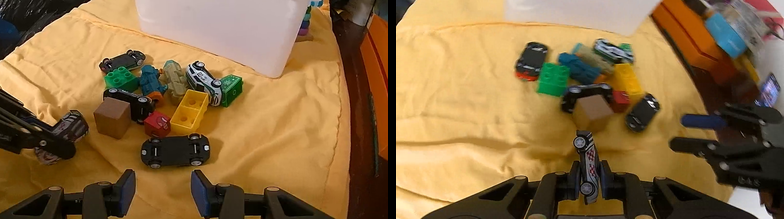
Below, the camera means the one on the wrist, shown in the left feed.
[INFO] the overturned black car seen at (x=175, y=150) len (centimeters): 6.0
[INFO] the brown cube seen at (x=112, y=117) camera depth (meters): 0.206
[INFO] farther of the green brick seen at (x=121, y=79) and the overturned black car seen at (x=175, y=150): green brick
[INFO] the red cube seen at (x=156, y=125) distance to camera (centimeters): 20.6
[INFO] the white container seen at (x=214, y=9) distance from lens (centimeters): 21.9
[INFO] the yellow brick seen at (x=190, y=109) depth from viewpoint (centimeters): 20.9
